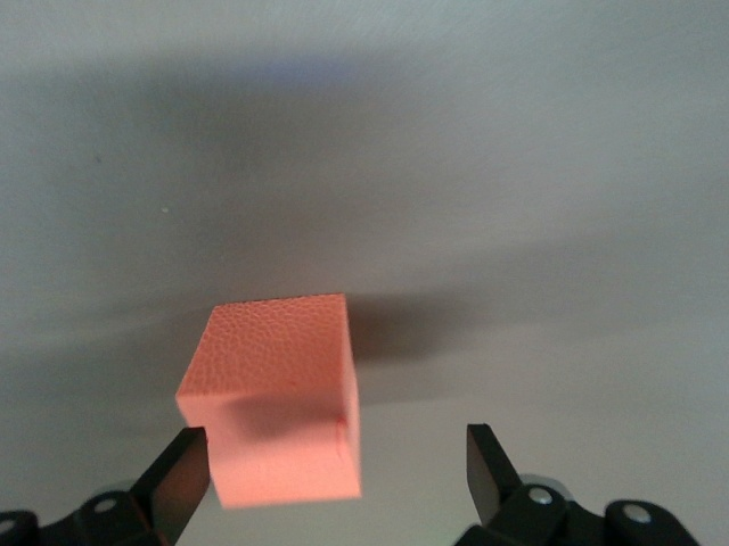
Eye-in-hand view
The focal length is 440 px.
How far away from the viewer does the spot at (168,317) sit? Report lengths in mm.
200 mm.

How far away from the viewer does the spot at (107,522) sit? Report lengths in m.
0.098 m.

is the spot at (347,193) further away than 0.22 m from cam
No.

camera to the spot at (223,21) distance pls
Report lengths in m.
0.143 m.

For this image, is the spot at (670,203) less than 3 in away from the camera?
No.

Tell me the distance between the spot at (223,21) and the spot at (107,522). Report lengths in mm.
146 mm.

